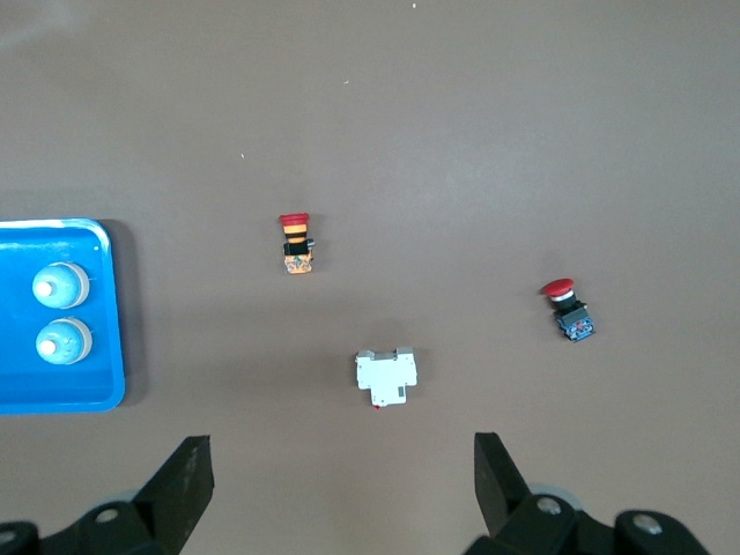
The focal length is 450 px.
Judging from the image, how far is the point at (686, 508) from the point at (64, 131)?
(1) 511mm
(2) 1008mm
(2) 1008mm

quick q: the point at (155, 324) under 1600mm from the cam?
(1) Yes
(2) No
(1) Yes

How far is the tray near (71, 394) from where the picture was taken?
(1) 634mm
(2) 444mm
(1) 634mm

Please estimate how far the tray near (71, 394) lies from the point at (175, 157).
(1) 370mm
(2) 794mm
(1) 370mm

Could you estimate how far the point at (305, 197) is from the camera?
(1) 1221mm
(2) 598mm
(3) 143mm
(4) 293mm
(2) 598mm

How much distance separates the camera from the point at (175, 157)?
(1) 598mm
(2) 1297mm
(1) 598mm

